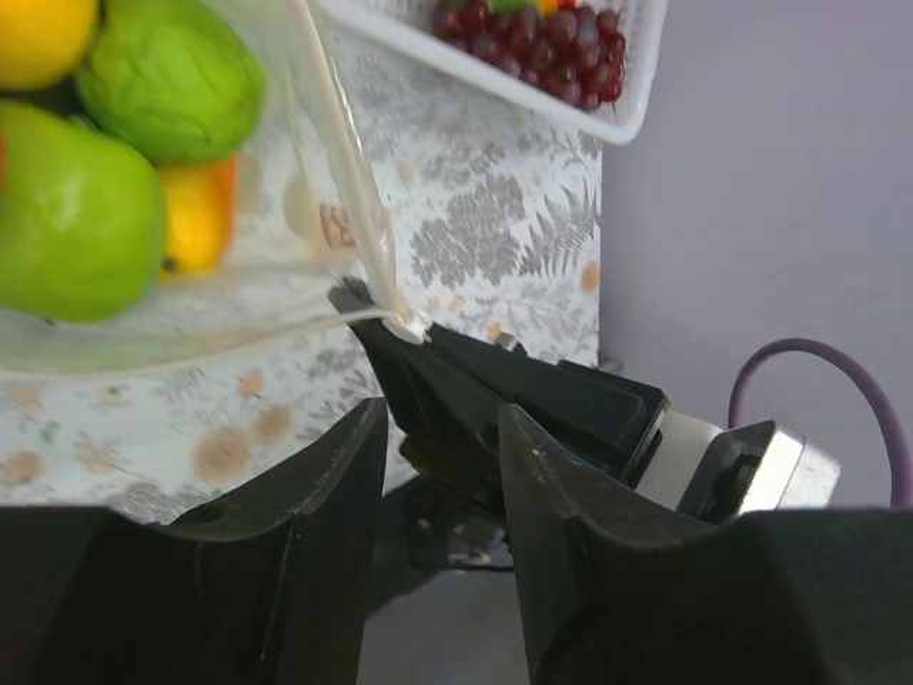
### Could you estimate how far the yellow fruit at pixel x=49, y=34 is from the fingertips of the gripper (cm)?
About 16.0 cm.

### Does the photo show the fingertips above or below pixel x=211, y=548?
Above.

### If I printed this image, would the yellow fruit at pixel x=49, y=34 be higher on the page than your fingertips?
Yes.

